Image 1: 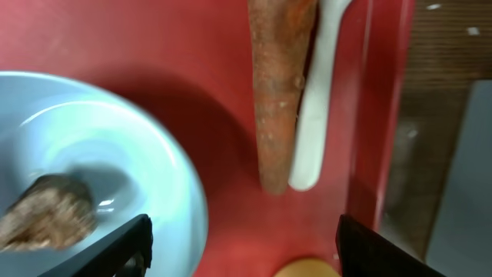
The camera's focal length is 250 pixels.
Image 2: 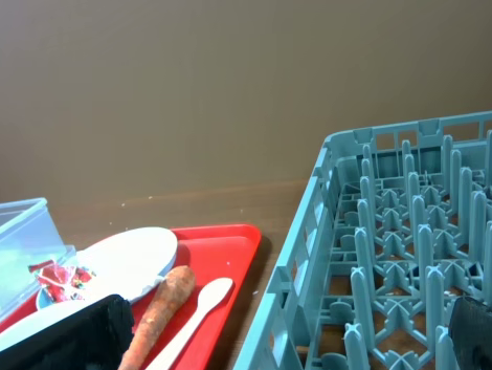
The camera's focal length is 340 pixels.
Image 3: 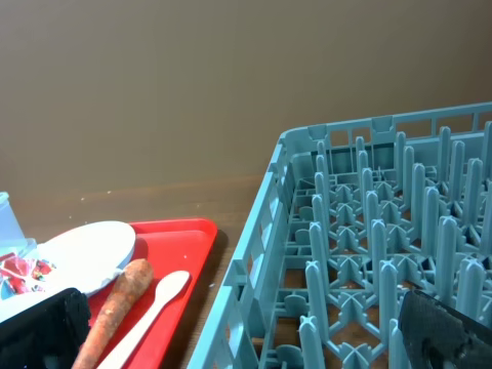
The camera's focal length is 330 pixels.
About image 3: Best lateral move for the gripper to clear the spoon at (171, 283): right.
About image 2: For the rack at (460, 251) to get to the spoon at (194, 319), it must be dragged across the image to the left.
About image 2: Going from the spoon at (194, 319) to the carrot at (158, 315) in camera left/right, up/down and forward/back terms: 0.033 metres to the left, 0.009 metres up and 0.015 metres back.
